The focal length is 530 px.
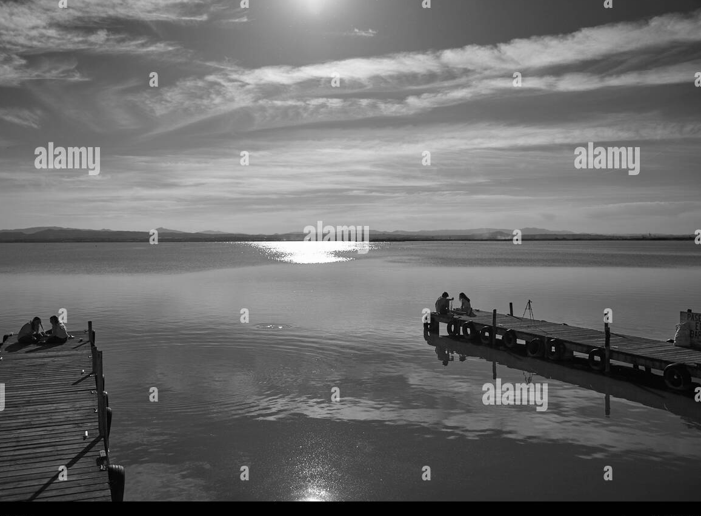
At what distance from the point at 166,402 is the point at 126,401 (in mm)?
1535

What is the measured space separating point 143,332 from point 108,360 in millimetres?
7451

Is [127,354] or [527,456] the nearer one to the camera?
[527,456]

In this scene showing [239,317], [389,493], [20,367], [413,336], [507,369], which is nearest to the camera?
[389,493]

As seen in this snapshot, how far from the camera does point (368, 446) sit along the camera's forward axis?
15.1m

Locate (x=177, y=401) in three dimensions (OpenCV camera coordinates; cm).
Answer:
(-630, 523, 1883)

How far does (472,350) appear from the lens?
29.3m

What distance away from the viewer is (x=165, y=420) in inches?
665

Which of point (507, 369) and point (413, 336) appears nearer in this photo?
point (507, 369)

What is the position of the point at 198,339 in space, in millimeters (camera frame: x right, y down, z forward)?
(-8963, 4808, 30614)

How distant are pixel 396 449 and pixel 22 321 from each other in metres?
33.3

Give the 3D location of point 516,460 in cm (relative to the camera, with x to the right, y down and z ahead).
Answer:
(444, 543, 1411)

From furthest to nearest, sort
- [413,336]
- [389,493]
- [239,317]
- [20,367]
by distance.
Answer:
[239,317]
[413,336]
[20,367]
[389,493]

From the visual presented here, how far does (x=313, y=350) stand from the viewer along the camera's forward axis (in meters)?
27.7

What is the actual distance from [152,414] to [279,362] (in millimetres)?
8271

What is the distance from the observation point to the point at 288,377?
73.4 feet

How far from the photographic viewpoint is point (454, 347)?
29.8m

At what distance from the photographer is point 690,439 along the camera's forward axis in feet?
51.8

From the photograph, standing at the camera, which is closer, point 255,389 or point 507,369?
point 255,389

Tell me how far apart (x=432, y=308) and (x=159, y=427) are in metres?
32.0

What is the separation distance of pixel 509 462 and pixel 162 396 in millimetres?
12570

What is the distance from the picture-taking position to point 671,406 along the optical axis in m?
18.7

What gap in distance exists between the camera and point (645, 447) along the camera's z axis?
15098 mm
